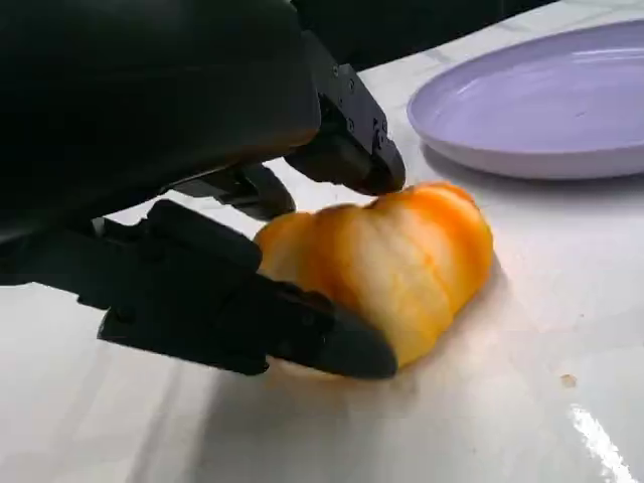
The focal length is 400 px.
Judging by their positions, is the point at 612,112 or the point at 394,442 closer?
the point at 394,442

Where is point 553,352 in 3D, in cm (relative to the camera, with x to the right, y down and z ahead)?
(7.3, 3.6, 12.7)

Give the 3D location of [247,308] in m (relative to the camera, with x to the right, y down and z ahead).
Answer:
(-0.019, 0.015, 0.093)

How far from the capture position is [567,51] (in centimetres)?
29.7

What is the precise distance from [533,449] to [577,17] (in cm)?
50.9

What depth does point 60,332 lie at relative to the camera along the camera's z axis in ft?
0.730

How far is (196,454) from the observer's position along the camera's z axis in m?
0.135

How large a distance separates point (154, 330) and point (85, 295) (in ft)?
0.050

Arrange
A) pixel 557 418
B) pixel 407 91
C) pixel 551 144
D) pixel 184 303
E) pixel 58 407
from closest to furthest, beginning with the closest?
pixel 184 303 < pixel 557 418 < pixel 58 407 < pixel 551 144 < pixel 407 91

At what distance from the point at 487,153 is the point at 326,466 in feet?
0.504

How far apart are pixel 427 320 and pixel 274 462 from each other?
0.067 meters

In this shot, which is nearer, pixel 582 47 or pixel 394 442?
pixel 394 442

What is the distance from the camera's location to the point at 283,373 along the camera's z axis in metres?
0.154

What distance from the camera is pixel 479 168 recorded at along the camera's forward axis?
8.17 inches

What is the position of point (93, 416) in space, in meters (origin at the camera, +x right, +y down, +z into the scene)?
(-0.098, 0.073, 0.164)

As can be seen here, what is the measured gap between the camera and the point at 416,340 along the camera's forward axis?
0.393ft

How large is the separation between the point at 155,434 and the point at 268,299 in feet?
0.305

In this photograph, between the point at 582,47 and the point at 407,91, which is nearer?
the point at 582,47

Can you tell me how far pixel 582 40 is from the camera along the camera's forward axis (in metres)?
0.292

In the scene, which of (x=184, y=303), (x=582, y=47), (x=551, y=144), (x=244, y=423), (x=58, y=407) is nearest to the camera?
(x=184, y=303)

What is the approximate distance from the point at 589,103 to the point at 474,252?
192mm

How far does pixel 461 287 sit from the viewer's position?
131mm

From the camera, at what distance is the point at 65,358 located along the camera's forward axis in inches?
7.92
